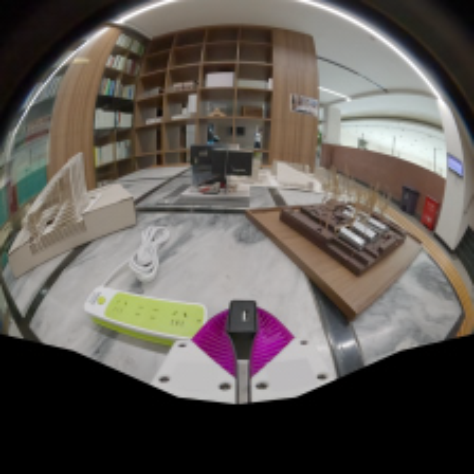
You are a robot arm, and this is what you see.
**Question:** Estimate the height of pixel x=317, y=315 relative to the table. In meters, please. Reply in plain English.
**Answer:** Its height is 0.000 metres.

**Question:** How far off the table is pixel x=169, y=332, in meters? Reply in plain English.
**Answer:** It's 0.028 metres up.

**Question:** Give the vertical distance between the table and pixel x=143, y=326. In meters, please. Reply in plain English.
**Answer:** It's 0.028 metres up.

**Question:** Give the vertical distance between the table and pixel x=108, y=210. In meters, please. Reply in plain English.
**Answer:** Its height is 0.071 metres.

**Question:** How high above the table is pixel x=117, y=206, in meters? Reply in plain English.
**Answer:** Its height is 0.073 metres.

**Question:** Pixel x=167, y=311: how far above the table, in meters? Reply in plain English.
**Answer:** Its height is 0.029 metres.

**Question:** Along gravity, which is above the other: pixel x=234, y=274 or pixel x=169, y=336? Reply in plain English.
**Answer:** Pixel x=169, y=336 is higher.

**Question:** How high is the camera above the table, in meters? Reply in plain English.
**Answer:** The camera is at 0.224 metres.

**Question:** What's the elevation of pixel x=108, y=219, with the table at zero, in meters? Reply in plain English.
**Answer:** It's 0.045 metres up.

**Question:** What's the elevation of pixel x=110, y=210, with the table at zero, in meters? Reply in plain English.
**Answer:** It's 0.070 metres up.

